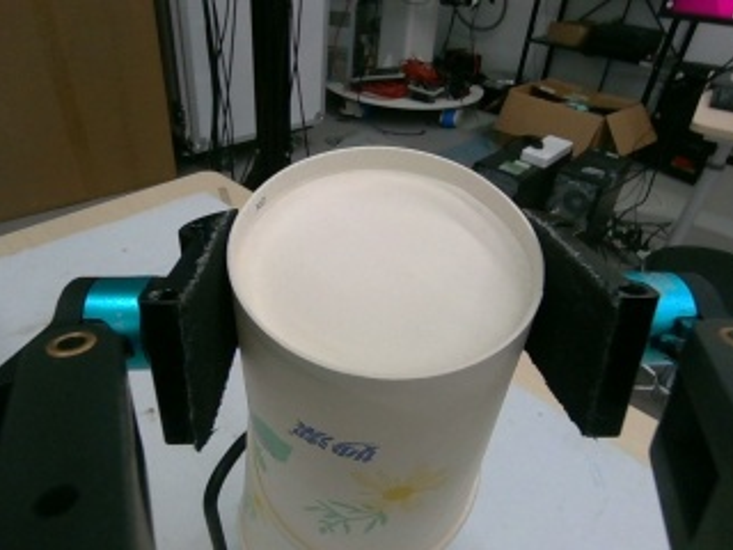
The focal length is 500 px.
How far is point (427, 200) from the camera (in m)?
0.10
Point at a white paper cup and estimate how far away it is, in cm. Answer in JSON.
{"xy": [385, 257], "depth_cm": 9.1}
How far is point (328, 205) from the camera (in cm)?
9.9
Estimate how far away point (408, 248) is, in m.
0.09
